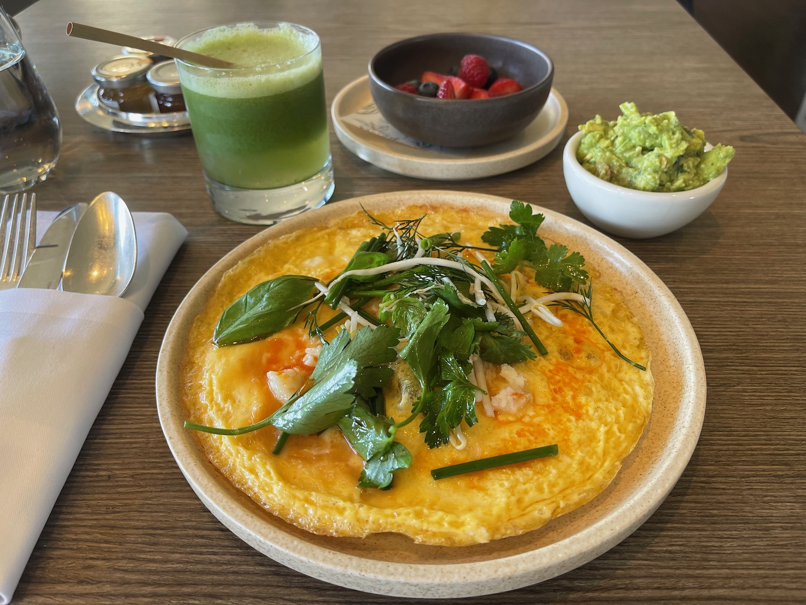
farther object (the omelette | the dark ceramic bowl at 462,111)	dark ceramic bowl
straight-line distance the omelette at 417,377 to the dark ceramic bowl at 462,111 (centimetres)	24.3
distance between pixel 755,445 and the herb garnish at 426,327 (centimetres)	16.7
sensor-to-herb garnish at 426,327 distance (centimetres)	32.4
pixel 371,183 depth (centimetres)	53.6
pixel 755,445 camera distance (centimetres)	34.4
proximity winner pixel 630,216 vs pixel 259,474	pixel 259,474
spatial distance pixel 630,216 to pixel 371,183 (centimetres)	18.8
